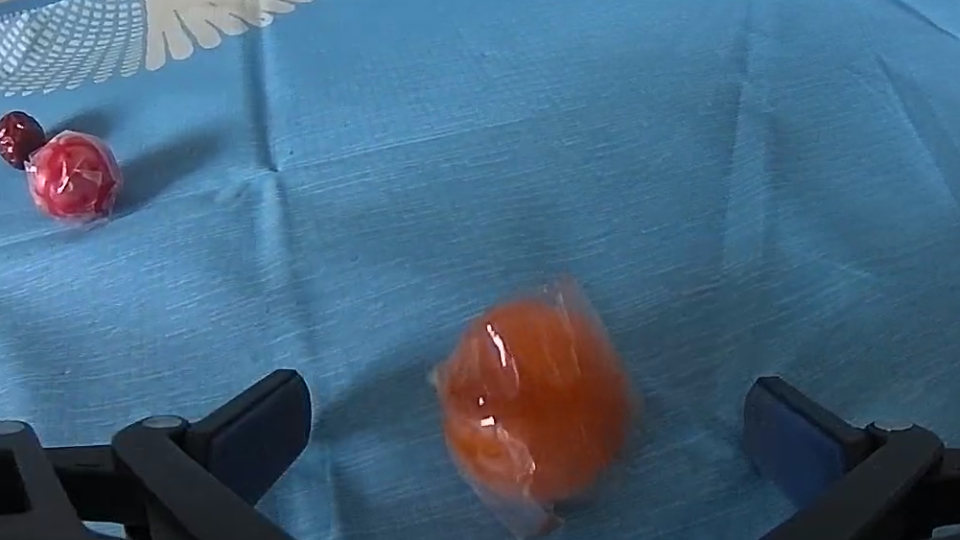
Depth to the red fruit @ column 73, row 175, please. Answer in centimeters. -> 19.7 cm
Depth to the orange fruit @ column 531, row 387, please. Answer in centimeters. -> 11.6 cm
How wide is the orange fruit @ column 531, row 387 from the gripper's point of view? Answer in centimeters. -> 3.2 cm
